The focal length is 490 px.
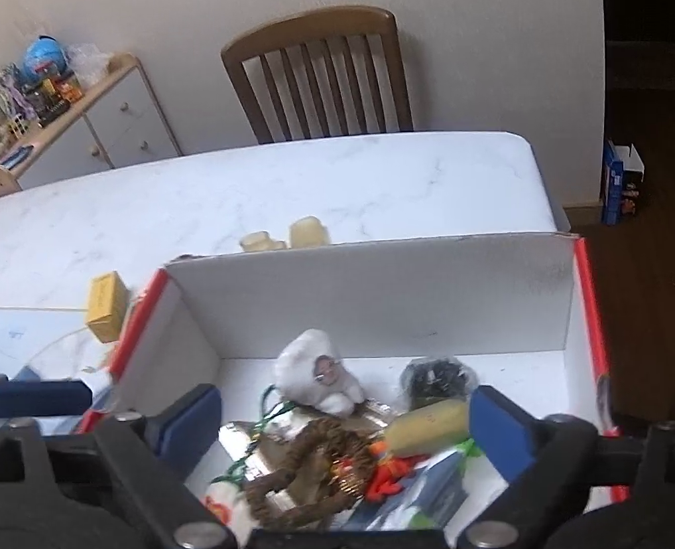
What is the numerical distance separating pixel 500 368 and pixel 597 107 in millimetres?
1149

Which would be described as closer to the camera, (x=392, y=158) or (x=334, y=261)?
(x=334, y=261)

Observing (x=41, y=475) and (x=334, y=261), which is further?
(x=334, y=261)

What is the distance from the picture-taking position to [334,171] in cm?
58.0

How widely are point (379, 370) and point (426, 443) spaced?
0.107 meters

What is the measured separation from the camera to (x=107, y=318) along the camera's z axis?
45.1cm

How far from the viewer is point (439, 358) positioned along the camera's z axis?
0.356m

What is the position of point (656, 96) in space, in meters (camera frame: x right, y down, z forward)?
(1.518, -0.856, 1.896)

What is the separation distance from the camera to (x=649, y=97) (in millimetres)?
1897

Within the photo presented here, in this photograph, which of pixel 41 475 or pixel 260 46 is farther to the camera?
pixel 260 46

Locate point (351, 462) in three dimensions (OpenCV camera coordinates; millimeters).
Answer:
(7, 108, 270)

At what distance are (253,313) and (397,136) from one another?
1.130 feet

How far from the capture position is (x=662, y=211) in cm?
139.6

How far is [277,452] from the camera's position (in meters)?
0.293

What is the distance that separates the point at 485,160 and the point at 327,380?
342mm

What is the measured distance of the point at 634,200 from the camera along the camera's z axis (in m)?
1.349

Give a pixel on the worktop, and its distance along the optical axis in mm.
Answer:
(293, 184), 584 mm

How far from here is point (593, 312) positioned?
0.222 metres
